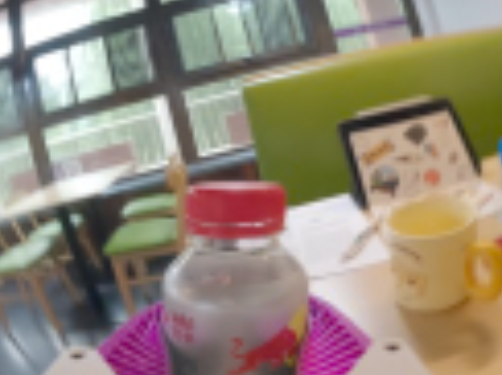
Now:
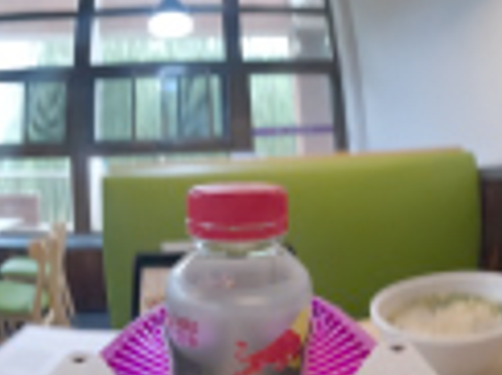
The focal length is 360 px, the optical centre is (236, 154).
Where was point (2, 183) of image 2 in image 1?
[100, 136]
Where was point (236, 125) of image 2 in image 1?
[317, 31]
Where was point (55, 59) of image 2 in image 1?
[126, 7]
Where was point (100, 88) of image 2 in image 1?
[179, 22]
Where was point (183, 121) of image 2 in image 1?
[267, 36]
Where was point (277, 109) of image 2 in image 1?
[351, 9]
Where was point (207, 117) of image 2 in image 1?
[289, 28]
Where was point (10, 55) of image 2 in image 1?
[79, 16]
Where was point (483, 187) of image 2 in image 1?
out of view
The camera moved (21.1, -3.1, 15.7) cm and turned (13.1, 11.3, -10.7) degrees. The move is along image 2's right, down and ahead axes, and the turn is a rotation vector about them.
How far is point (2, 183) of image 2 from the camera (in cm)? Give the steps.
Match in image 1: (100, 136)
Lens distortion: too large to triangulate
Estimated depth ≈ 252.8 cm
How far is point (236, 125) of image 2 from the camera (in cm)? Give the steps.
Match in image 1: (317, 31)
Lens distortion: too large to triangulate
Estimated depth ≈ 296.1 cm
